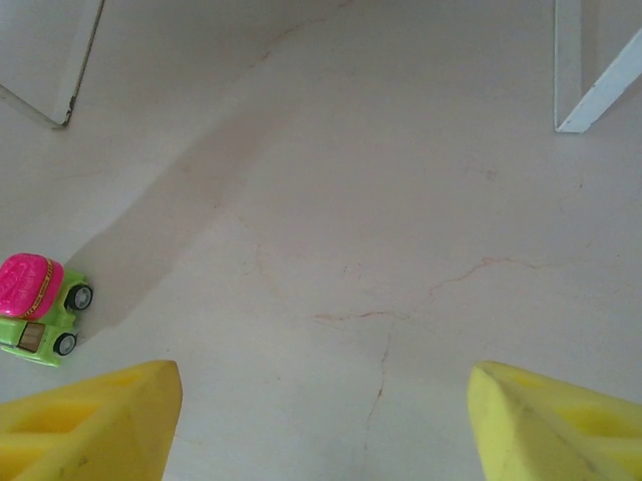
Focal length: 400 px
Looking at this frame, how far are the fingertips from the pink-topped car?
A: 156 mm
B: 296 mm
A
